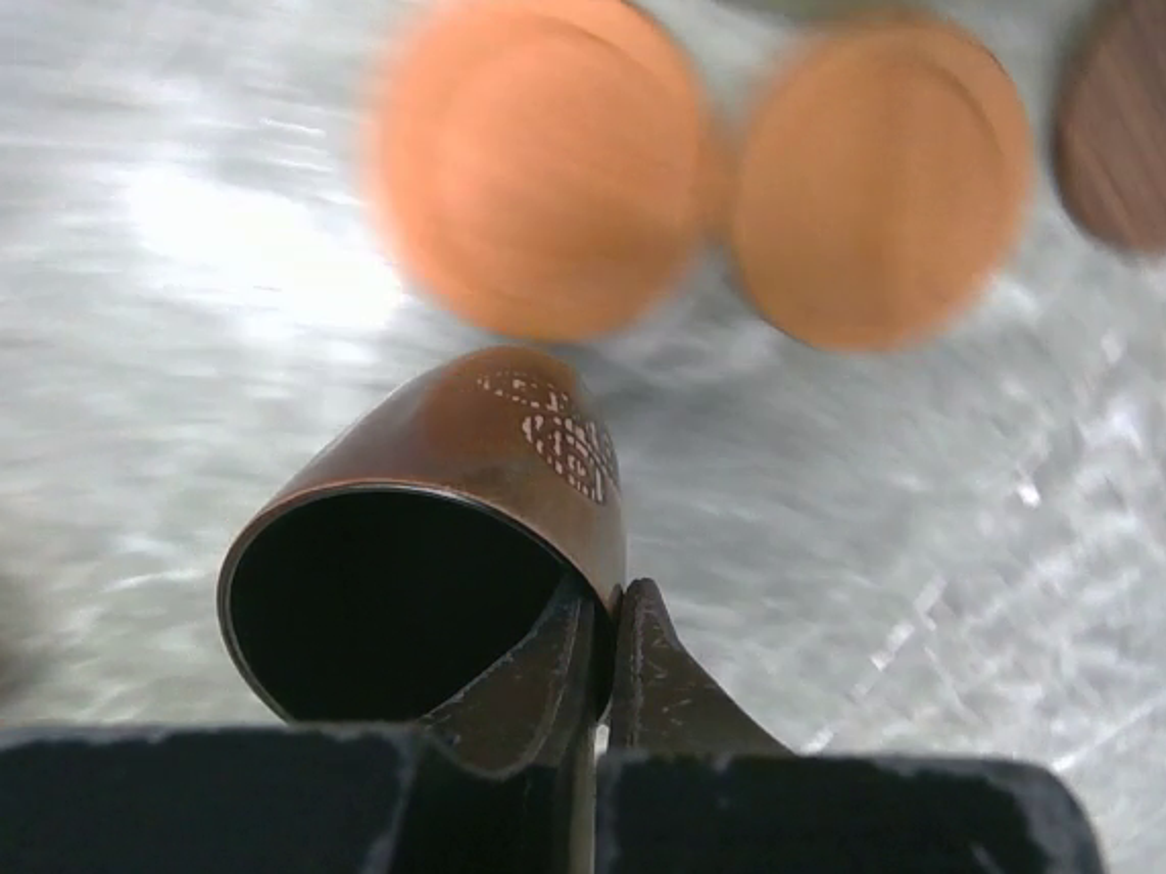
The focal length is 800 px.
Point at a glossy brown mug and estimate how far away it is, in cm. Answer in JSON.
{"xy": [419, 546], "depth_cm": 17.1}
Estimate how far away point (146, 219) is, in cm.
20.4
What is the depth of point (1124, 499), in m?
0.293
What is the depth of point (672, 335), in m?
0.239
